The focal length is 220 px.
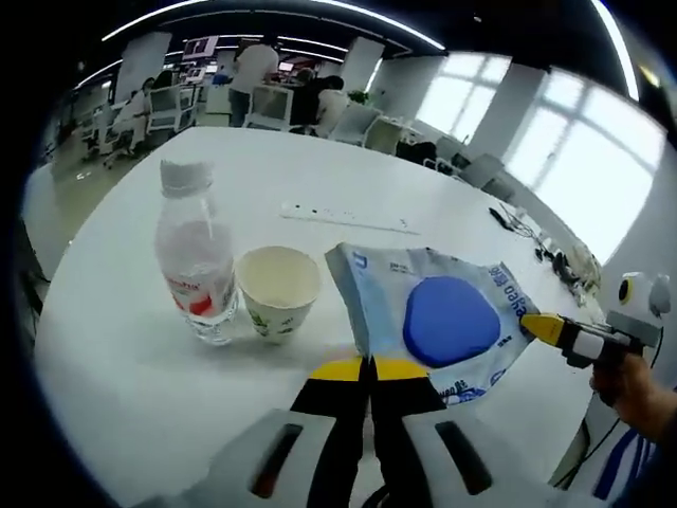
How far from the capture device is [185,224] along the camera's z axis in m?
0.10

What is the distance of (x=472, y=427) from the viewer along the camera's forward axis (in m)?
0.05

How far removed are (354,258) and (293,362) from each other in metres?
0.14

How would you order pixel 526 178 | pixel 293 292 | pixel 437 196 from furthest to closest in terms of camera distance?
pixel 526 178, pixel 437 196, pixel 293 292

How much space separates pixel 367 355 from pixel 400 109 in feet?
17.14

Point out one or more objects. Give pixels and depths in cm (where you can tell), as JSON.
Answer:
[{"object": "long white power strip", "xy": [349, 217], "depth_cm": 42.5}, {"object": "clear water bottle", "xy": [196, 260]}, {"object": "paper cup", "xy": [278, 291], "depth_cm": 21.3}, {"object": "white table", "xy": [127, 360]}]

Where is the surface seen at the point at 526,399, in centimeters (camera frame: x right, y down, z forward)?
(26.9, 22.4, 23.6)

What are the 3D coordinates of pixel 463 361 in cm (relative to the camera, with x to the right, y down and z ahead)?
(7.5, 7.3, 14.0)

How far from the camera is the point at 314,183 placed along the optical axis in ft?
1.59

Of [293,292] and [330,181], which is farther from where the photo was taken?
[330,181]

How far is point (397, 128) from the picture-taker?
2.56 m

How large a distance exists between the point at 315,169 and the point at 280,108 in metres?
1.48

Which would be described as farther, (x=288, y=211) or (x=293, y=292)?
(x=288, y=211)

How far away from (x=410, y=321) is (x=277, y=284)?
0.13m

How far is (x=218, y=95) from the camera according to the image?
294.7 cm

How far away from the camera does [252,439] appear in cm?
4.6

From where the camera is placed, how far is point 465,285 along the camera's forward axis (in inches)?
7.26

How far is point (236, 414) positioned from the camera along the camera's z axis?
0.14 metres
